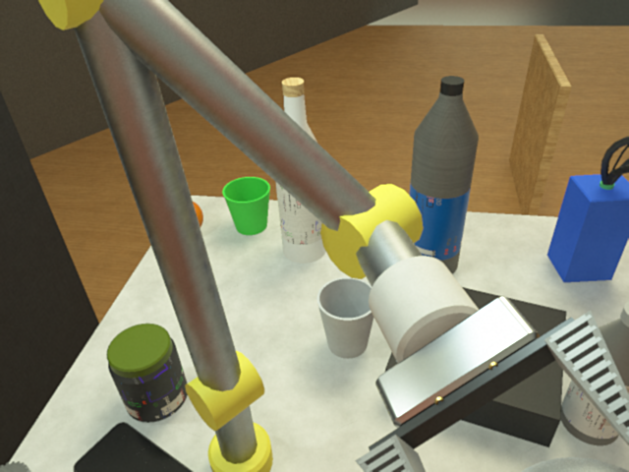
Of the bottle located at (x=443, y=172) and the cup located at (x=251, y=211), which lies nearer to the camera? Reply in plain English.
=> It looks like the bottle is nearer.
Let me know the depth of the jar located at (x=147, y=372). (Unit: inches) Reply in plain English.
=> I'd say 23.8 inches.
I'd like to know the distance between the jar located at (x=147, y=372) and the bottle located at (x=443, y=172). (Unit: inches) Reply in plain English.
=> Close to 18.0 inches.
